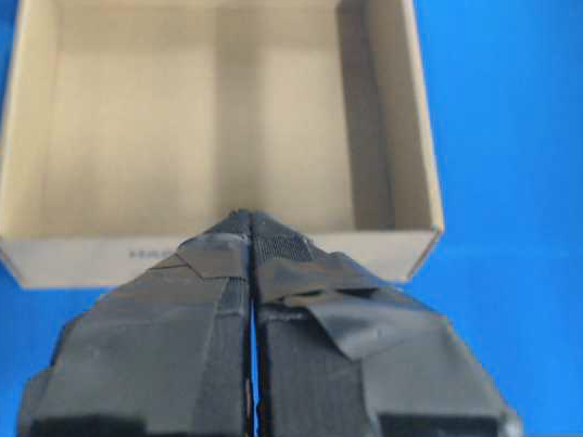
### Based on this photo, what's the distance between the spot at column 372, row 253 and the spot at column 430, row 72?
1) 28.1 cm
2) 14.8 cm
2

### How far away from the viewer does the spot at column 542, row 377 sit?
1) 34.6 cm
2) 100.8 cm
3) 20.3 cm
4) 59.0 cm
1

### Depth reading at the spot at column 34, row 154?
1) 61.5 cm
2) 193.3 cm
3) 34.7 cm
4) 109.0 cm
3

### Tell me which of the spot at column 430, row 72 and the spot at column 372, row 253 is more distant from the lens.
1) the spot at column 430, row 72
2) the spot at column 372, row 253
1

### What depth would a depth sensor at the camera report for the spot at column 473, row 274?
1) 23.4 cm
2) 36.6 cm
3) 57.3 cm
4) 15.0 cm
2

### please estimate depth for the spot at column 516, row 262
1) 23.2 cm
2) 95.8 cm
3) 59.7 cm
4) 37.2 cm
4

### How far away from the viewer does the spot at column 567, row 195 sit?
1) 39.2 cm
2) 65.6 cm
1

### Tell me the distance between the spot at column 473, row 274 and the spot at column 516, row 262.
1) 2.5 cm
2) 1.2 cm
3) 5.0 cm
4) 10.0 cm
1

